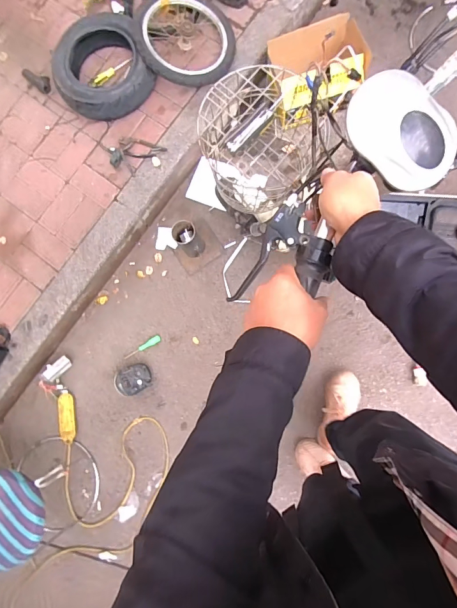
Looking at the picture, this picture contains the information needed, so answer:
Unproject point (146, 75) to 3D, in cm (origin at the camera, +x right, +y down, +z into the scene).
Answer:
(-29.6, -82.7, 128.3)

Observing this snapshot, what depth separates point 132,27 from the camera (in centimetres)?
126.6

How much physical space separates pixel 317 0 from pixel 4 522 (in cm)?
217.3

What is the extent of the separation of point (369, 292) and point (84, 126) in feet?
4.649

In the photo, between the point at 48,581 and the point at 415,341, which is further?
the point at 48,581

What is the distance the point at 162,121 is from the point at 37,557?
1694 mm

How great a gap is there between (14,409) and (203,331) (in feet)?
2.662

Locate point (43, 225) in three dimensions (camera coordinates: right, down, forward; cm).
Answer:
(-71.0, -29.9, 136.0)

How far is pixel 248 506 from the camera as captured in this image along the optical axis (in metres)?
0.283

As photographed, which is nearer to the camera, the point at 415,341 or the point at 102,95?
the point at 415,341

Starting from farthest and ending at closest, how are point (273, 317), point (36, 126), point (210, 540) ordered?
1. point (36, 126)
2. point (273, 317)
3. point (210, 540)

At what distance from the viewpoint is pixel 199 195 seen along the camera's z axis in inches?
57.25

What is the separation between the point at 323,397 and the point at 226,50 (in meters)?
1.339

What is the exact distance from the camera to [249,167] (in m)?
0.927

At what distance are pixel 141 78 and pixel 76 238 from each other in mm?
628

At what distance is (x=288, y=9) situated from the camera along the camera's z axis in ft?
4.429

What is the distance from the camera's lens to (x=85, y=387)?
1417 millimetres

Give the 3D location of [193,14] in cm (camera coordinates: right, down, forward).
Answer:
(-13.3, -108.9, 133.4)

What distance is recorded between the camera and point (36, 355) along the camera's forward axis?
1365 millimetres

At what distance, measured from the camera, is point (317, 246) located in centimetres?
41.2

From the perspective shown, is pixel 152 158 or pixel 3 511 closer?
pixel 3 511

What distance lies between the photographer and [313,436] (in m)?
1.263

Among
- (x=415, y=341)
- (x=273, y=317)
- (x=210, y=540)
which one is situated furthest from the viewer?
(x=273, y=317)
